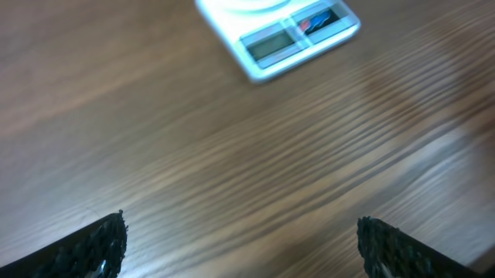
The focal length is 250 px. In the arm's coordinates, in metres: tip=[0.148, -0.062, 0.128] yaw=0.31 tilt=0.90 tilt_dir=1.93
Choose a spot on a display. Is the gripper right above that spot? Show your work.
Display: pixel (277, 42)
Where the gripper would land: (257, 246)
Gap right in the image ≈ 0.026 m
Gap up in the image ≈ 0.224 m
Image right, in the arm's axes = (cos(yaw), sin(yaw)) = (cos(0.31), sin(0.31)) = (0.952, 0.305)
Image up, in the arm's axes = (-sin(yaw), cos(yaw)) = (-0.305, 0.952)
Move = gap right × image right + gap up × image up = 0.026 × (0.952, 0.305) + 0.224 × (-0.305, 0.952) = (-0.044, 0.221) m
New position = tip + move = (0.148, -0.062) + (-0.044, 0.221) = (0.104, 0.159) m
Length of the move = √((-0.044)² + 0.221²) = 0.225 m
Lined up (within 0.02 m)? 0.225 ≥ 0.02, so no
